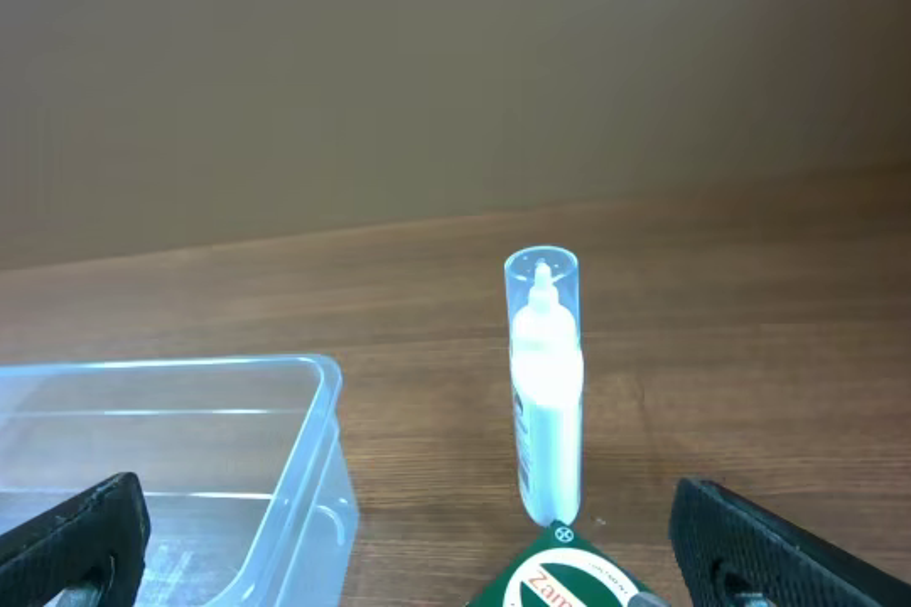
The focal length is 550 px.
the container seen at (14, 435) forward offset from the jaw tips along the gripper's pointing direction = 18.8 cm
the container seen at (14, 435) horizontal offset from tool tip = 24.6 cm left
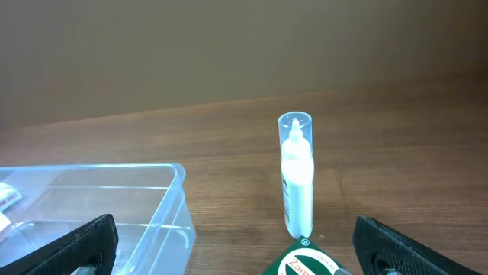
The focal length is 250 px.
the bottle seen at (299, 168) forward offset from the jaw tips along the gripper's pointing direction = 11.3 cm
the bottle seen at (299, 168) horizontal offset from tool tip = 4.9 cm right
